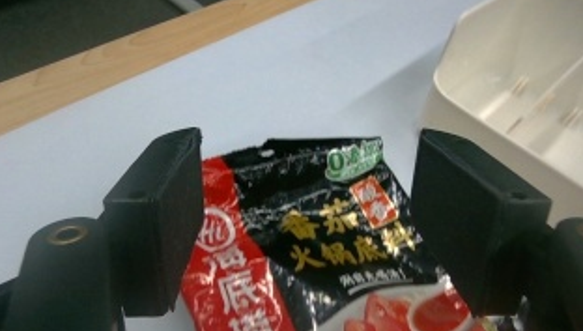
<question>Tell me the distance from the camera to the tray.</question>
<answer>roughly 33.4 cm</answer>
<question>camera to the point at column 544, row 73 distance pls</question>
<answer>roughly 34.8 cm</answer>
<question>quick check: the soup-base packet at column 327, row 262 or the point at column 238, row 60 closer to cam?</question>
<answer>the soup-base packet at column 327, row 262</answer>
